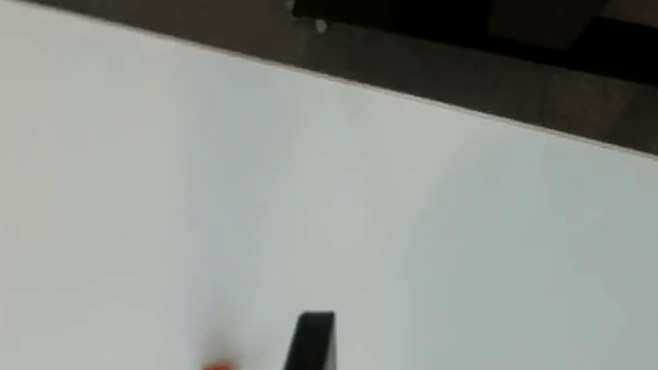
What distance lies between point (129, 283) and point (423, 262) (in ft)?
0.52

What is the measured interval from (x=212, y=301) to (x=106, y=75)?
13.1cm

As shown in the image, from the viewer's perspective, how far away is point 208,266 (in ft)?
1.38

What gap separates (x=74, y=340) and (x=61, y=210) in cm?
7.1

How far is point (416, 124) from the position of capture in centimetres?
40.1

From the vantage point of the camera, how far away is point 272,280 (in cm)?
41.4

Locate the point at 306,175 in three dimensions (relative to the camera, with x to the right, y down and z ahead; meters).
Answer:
(-0.011, -0.005, 0.410)

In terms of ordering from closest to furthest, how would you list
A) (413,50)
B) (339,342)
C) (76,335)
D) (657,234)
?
1. (657,234)
2. (339,342)
3. (76,335)
4. (413,50)

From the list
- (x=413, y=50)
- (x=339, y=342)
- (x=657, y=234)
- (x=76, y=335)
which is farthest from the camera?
(x=413, y=50)

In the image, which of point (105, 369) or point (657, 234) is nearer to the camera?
point (657, 234)

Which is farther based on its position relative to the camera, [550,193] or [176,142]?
[176,142]

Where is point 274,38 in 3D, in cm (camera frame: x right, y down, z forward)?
(-7.7, -21.2, 117.9)

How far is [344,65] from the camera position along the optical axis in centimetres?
115.9

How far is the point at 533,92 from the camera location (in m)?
1.11

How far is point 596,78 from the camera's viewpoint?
3.601 ft

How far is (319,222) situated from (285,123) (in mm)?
54

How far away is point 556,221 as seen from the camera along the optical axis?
388mm

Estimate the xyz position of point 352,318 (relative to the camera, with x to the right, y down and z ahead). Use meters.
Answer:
(0.012, 0.070, 0.407)

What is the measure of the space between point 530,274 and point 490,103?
0.76 meters

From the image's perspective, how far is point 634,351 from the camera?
38.1 cm

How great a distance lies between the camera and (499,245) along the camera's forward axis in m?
0.39

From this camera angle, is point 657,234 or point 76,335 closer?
point 657,234

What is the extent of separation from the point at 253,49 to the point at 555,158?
2.776ft
